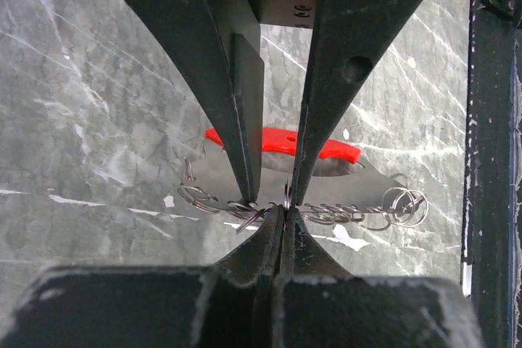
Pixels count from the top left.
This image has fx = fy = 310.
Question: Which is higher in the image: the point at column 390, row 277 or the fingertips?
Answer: the fingertips

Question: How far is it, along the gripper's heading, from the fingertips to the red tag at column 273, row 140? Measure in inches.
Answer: 2.9 in

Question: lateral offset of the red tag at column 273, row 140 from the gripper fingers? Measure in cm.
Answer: 1.3 cm to the left

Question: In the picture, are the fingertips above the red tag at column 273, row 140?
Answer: no

